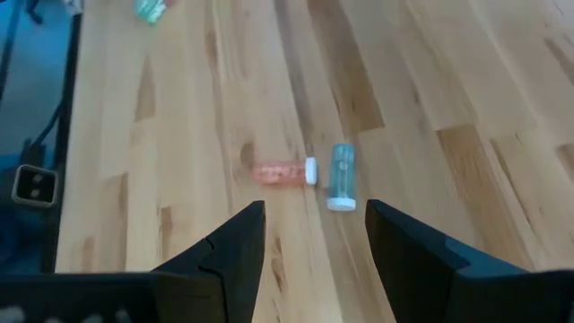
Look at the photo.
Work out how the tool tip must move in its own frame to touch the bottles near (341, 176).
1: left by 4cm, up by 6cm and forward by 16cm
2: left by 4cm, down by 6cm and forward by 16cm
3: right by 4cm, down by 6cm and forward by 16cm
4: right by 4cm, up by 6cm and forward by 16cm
3
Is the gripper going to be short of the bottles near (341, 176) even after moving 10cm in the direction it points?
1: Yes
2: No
1
